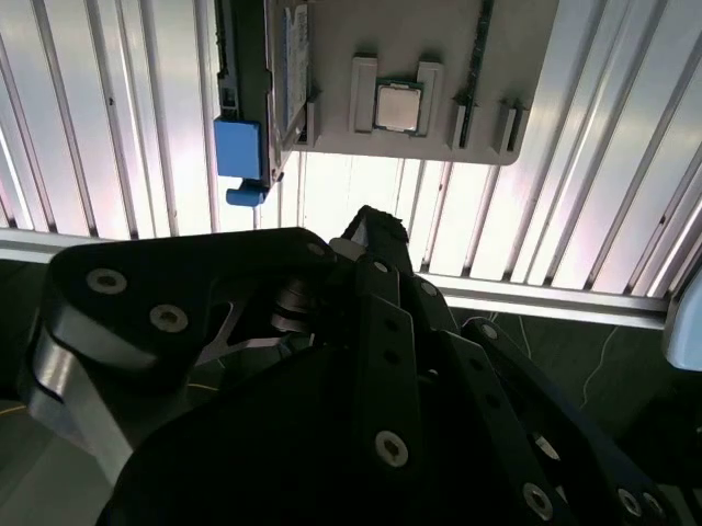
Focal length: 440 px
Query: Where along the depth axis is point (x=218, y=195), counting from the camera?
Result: 0.391m
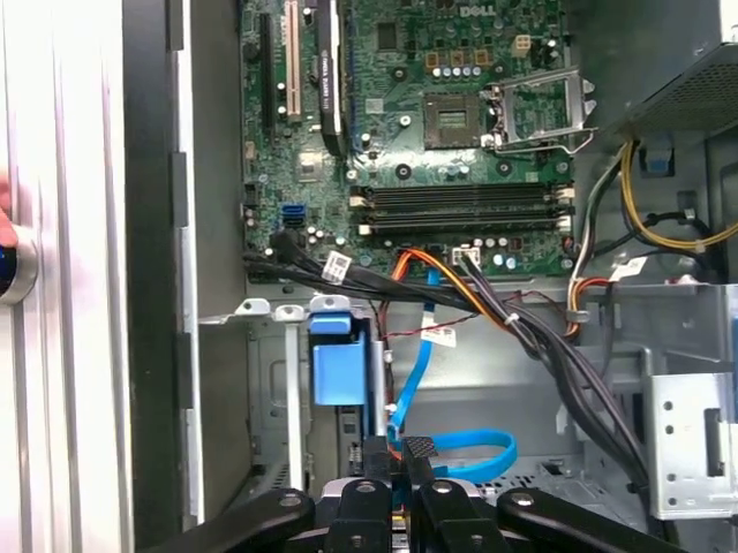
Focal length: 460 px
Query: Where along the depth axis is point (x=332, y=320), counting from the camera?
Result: 0.194m
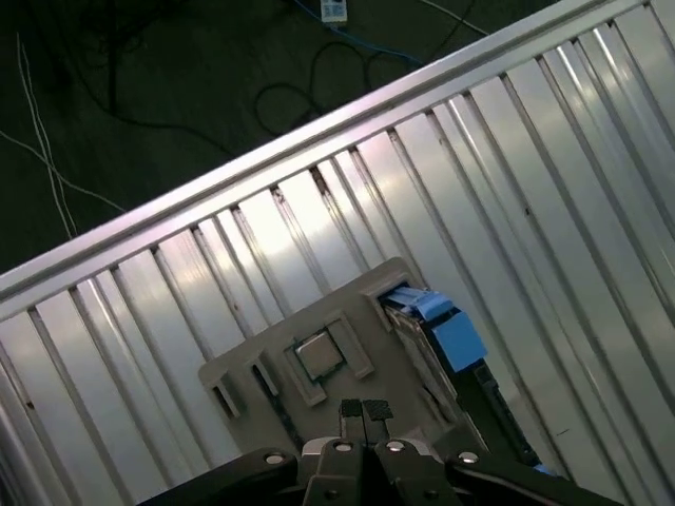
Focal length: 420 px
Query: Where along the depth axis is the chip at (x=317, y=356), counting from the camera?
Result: 0.358m
